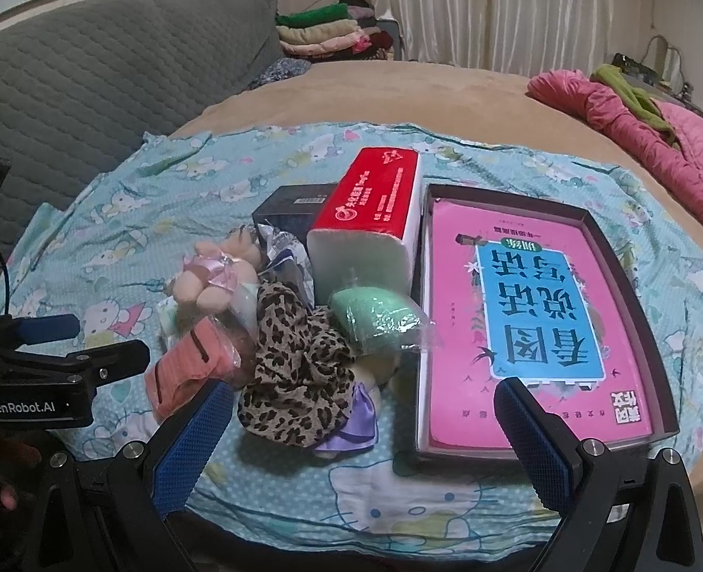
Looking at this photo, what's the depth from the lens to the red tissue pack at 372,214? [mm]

Close to 228 mm.

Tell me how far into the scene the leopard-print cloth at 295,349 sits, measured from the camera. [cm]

It's 17.5 cm away.

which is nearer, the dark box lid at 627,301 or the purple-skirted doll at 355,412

The purple-skirted doll.

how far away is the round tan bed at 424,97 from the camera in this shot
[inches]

Approximately 31.3 in.

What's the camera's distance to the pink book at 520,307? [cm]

I'd estimate 25.6 cm.

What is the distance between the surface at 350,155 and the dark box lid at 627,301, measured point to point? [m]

Best guess: 0.468 m.

